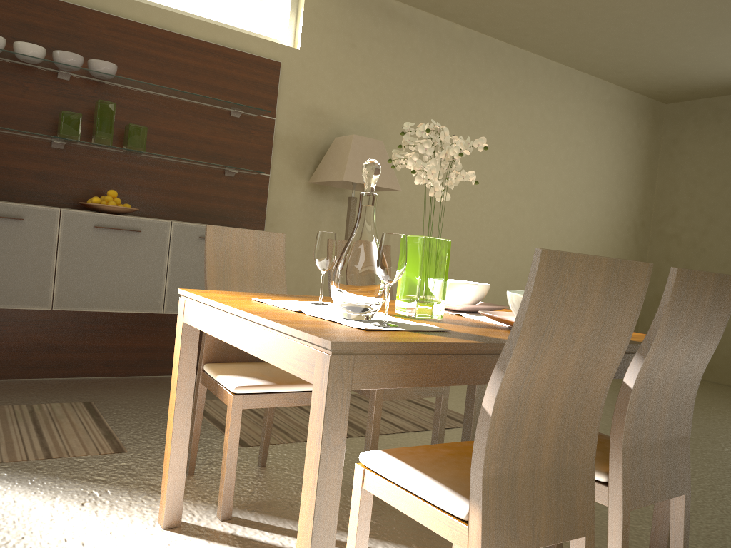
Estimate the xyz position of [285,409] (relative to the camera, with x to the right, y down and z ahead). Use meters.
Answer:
(-0.47, 0.79, 3.72)

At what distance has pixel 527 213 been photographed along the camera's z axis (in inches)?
240

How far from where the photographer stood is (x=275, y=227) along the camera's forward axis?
15.3 feet

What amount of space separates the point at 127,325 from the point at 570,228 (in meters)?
4.42

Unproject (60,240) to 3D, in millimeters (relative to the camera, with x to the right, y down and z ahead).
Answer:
(-1695, -184, 3516)

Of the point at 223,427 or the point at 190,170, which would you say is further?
the point at 190,170

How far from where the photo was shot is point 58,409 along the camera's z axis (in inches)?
128

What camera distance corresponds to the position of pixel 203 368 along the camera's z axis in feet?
8.17

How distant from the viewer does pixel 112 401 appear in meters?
3.52

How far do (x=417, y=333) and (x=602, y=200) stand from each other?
18.9 ft

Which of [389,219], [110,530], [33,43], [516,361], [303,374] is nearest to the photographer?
[516,361]

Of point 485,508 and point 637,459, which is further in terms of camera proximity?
point 637,459

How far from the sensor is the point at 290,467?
2.77 meters

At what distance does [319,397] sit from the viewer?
130cm

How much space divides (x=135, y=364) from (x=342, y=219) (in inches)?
73.2

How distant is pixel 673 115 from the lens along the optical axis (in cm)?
711

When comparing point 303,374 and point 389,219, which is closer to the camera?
point 303,374

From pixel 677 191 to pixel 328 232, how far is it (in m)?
6.22

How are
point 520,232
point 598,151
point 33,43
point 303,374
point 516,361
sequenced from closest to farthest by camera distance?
point 516,361 < point 303,374 < point 33,43 < point 520,232 < point 598,151

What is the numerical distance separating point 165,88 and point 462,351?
306 centimetres

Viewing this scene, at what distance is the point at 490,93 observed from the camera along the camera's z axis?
5.70m

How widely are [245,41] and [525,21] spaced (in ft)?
7.67

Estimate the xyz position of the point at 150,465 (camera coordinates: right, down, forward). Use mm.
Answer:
(-890, 795, 2627)
